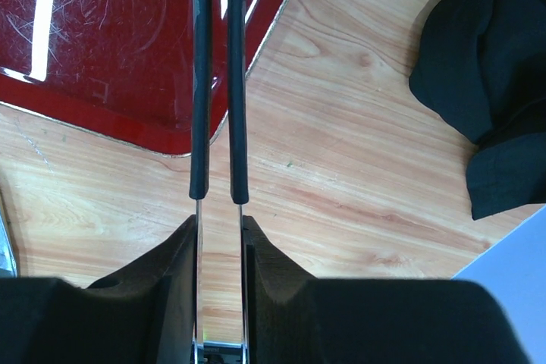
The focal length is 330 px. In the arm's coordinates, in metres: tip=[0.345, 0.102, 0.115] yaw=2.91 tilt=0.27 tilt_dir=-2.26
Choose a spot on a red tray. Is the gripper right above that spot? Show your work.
Red tray: at (82, 61)
Spot straight below the gripper: (210, 136)
Gap right in the image ≈ -0.072 m
Gap up in the image ≈ 0.049 m
Image right, in the arm's axes = (cos(yaw), sin(yaw)) = (cos(2.91), sin(2.91)) = (-0.973, 0.230)
Image up, in the arm's axes = (-sin(yaw), cos(yaw)) = (-0.230, -0.973)
Move = gap right * image right + gap up * image up = -0.072 * (-0.973, 0.230) + 0.049 * (-0.230, -0.973) = (0.059, -0.064) m
Goal = tip + move = (0.345, 0.102) + (0.059, -0.064) = (0.404, 0.038) m
Distance to move = sqrt(0.059^2 + (-0.064)^2) = 0.087 m
Lined up (within 0.02 m)? 0.087 >= 0.02, so no
